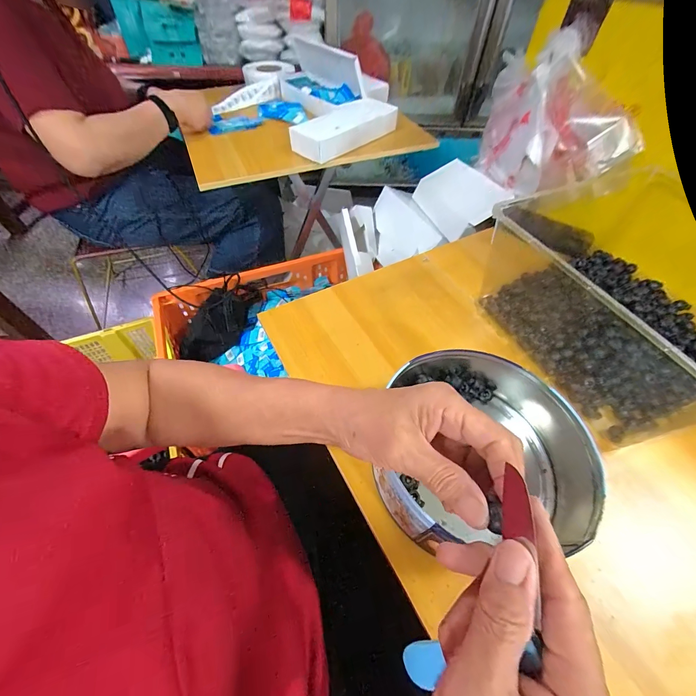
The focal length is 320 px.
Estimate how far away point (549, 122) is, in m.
0.535
